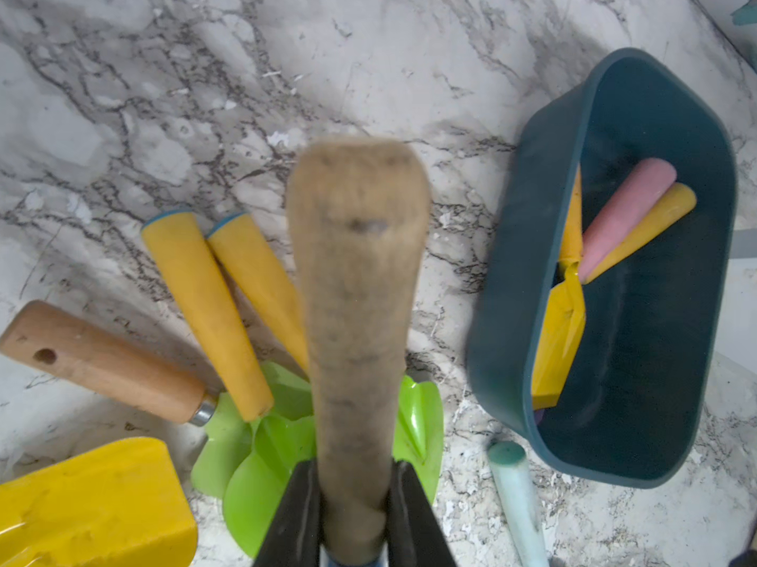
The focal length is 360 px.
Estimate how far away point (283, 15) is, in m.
0.207
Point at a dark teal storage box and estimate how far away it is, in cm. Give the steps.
Pixel: (617, 433)
Opposite edges: (493, 242), (723, 284)
Size in the image = sqrt((723 - 493)**2 + (284 - 242)**2) = 234 px
True size ~ 16.6 cm
Distance = focal length * true size / size in the image = 360 * 16.6 / 234 = 25.5 cm
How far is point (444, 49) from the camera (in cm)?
24.6
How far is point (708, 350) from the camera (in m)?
0.245
